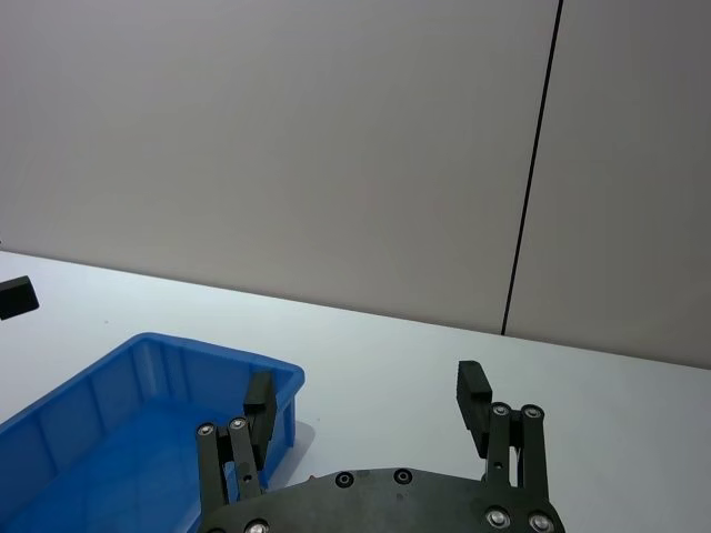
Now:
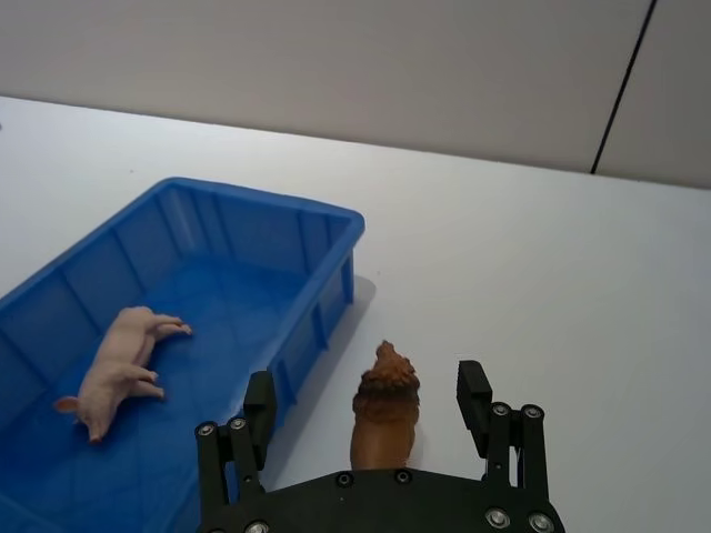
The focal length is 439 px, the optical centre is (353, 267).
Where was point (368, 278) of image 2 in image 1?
[308, 423]
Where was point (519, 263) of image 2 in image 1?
[437, 411]
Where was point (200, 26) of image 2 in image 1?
[184, 207]
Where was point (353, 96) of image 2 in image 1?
[306, 265]
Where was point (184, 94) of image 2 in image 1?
[162, 257]
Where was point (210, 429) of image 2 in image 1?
on the gripper
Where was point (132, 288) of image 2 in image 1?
[95, 430]
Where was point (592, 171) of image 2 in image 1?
[502, 333]
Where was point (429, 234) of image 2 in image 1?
[363, 385]
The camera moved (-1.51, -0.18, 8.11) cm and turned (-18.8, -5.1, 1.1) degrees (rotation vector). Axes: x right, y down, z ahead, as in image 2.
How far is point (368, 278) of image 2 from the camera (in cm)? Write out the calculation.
Match in image 1: (308, 423)
Lens distortion: small
With the camera's turn undone = (308, 423) rotated by (18.8, 5.1, -1.1) degrees = (350, 273)
Shift in x = 350 - 368 = -18 px
Pixels from centre = 350 - 353 = -3 px
Depth = (focal length * move right - pixels from centre * move ahead) / shift = (439 * (-1.51) - (-3) * 8.11) / (-18) = (-662.89 - (-24.33)) / (-18) = -638.56 / (-18) = 35.5 cm
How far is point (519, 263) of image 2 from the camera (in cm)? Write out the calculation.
Match in image 1: (437, 411)
Lens distortion: small
With the camera's turn undone = (437, 411) rotated by (18.8, 5.1, -1.1) degrees = (475, 261)
Shift in x = 475 - 519 = -44 px
Pixels from centre = 475 - 353 = 122 px
Depth = (focal length * move right - pixels from centre * move ahead) / shift = (439 * (-1.51) - 122 * 8.11) / (-44) = (-662.89 - 989.42) / (-44) = -1652.31 / (-44) = 37.6 cm
